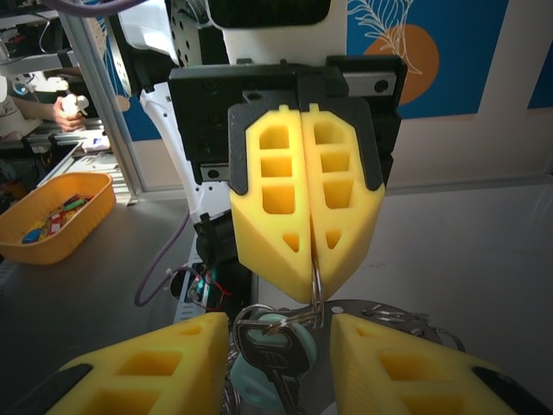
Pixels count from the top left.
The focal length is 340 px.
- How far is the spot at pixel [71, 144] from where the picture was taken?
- 1103 millimetres
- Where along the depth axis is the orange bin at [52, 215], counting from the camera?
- 745 millimetres
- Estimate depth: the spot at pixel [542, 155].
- 813 millimetres
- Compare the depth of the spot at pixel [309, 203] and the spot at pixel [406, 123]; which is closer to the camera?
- The spot at pixel [309, 203]
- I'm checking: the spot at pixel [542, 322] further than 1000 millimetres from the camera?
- No
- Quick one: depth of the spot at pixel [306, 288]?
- 99 millimetres
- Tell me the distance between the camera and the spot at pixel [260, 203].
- 106 millimetres
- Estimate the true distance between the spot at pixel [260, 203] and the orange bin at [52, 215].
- 804 millimetres
